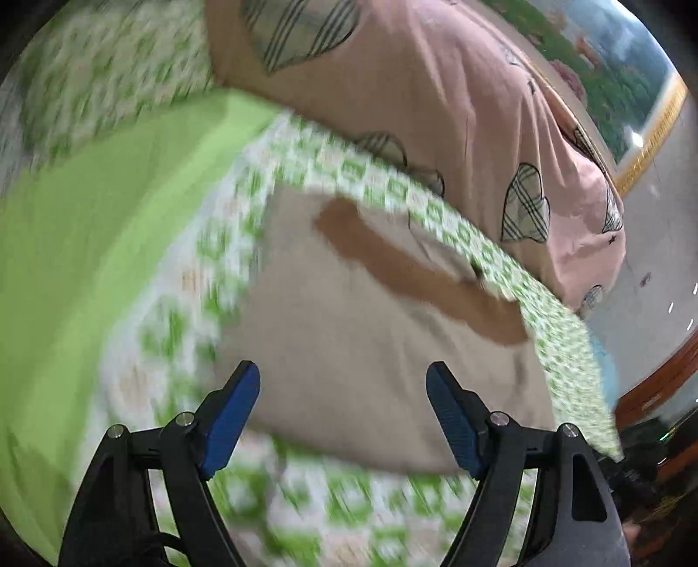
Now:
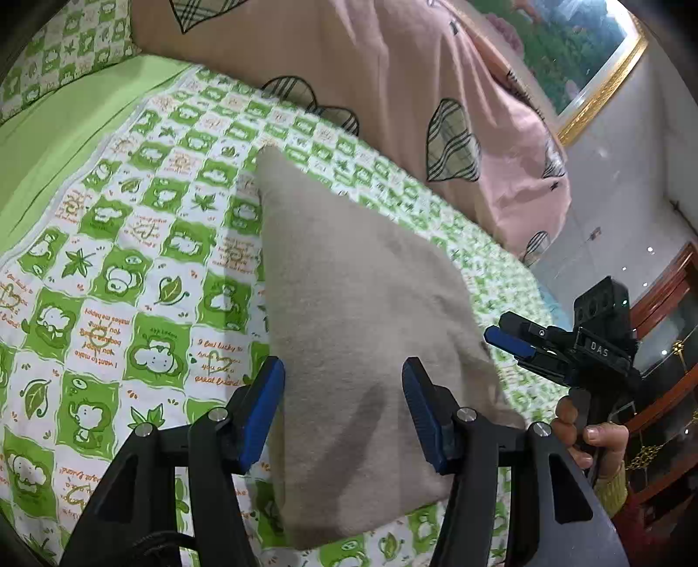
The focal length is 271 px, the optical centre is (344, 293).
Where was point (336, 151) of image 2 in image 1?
[427, 217]
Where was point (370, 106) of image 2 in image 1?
[456, 169]
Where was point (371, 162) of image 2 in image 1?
[456, 226]
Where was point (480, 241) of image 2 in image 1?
[543, 299]
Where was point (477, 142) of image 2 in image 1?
[547, 203]
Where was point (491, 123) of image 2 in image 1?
[560, 183]
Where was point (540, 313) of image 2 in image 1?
[589, 368]
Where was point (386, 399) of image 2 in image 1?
hidden
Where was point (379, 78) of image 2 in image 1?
[466, 142]
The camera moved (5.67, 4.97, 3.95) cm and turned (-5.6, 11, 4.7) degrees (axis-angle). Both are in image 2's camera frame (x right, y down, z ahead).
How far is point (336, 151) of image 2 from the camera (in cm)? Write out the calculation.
In image 1: (427, 217)
Lens distortion: too large to triangulate
Depth by eye ≈ 40.0 cm
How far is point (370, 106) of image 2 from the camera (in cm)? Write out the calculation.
In image 1: (456, 169)
Lens distortion: too large to triangulate
Depth by eye ≈ 40.3 cm
